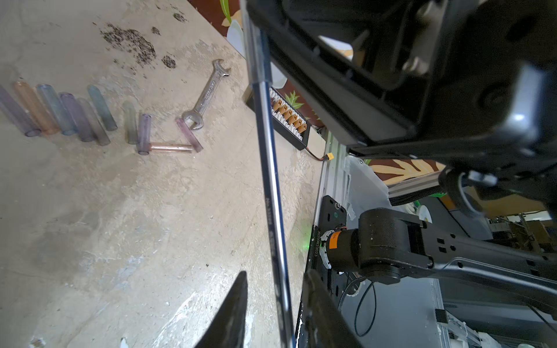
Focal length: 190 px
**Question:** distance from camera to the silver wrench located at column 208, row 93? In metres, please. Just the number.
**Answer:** 0.303

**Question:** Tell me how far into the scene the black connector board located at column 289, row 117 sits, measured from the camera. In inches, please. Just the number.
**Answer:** 15.4

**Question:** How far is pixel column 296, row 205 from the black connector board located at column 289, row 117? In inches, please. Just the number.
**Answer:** 6.4

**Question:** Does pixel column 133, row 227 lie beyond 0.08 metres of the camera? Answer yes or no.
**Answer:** Yes.

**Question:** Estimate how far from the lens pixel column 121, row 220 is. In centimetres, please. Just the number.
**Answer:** 19.3

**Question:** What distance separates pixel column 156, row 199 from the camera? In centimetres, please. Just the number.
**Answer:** 21.8

